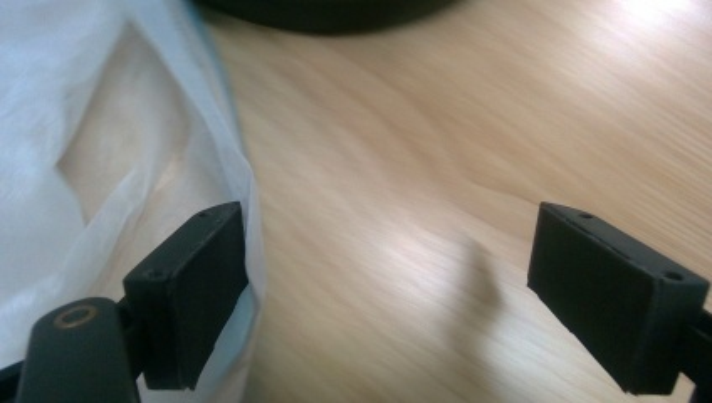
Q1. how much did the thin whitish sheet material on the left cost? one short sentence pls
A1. I can't tell its price from the photo.

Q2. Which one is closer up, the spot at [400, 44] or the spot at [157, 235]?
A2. Looking at the spot at [400, 44] and the spot at [157, 235], what sits nearer the lens is the spot at [157, 235].

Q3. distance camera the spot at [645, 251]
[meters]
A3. Looking through the camera, the spot at [645, 251] is about 0.069 meters away.

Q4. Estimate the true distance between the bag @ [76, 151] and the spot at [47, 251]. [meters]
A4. The Euclidean distance from the bag @ [76, 151] to the spot at [47, 251] measures 0.031 meters.

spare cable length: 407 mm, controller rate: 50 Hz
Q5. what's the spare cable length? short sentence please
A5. The spare cable is 407 mm long.

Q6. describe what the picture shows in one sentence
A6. Two black gripper jaws are held open over a light wood-grain surface, with thin whitish translucent material on the left and part of a dark curved object at the top.

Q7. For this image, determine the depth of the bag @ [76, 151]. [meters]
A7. Looking through the camera, the bag @ [76, 151] is about 0.107 meters away.

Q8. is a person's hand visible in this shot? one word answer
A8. No

